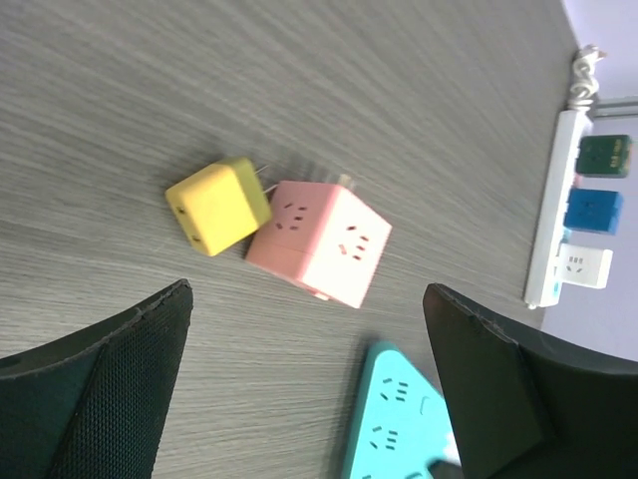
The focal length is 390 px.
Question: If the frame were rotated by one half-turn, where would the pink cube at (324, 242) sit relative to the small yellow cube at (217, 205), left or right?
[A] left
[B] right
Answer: [A] left

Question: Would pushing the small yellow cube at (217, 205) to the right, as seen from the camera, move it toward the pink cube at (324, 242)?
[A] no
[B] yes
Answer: [B] yes

